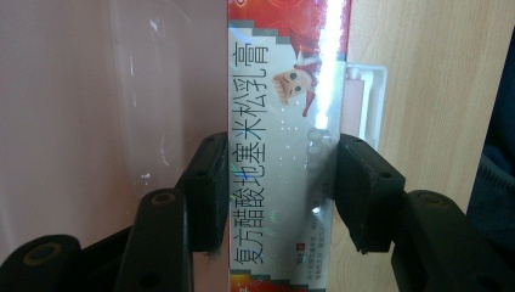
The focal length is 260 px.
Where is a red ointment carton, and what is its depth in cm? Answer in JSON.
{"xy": [288, 33], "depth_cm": 8.5}
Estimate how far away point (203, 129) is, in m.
0.234
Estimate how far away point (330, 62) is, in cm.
8.7
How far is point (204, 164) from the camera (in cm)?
8.1
